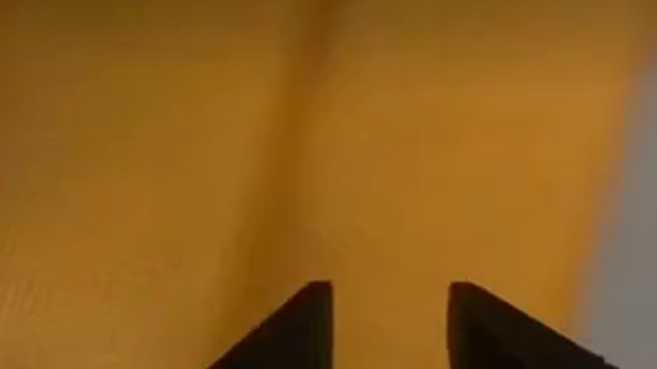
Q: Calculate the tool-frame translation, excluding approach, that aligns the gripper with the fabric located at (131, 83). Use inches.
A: Shift 2.3 inches to the left and 1.3 inches up.
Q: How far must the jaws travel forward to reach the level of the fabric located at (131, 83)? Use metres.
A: About 0.047 metres, forward only.
